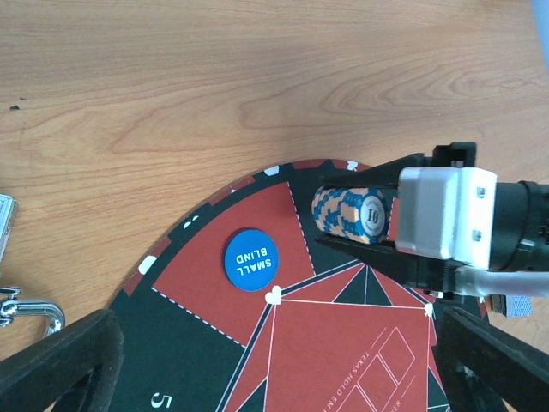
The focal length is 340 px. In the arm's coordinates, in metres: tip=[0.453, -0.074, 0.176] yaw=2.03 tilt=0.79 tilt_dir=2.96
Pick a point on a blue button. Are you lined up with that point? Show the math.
Blue button: pixel (250, 252)
Spot straight below the gripper: (156, 293)
Offset right in the image ≈ 0.071 m
Offset up in the image ≈ 0.029 m
Image right, in the arm's axes = (cos(yaw), sin(yaw)) = (cos(2.03), sin(2.03)) = (-0.443, 0.896)
Image up, in the arm's axes = (-sin(yaw), cos(yaw)) = (-0.896, -0.443)
Move = offset right × image right + offset up × image up = 0.071 × (-0.443, 0.896) + 0.029 × (-0.896, -0.443) = (-0.057, 0.051) m
Goal = tip + move = (0.453, -0.074) + (-0.057, 0.051) = (0.396, -0.023) m
Distance to move = √((-0.057)² + 0.051²) = 0.076 m
Lined up (within 0.02 m)? 0.076 ≥ 0.02, so no
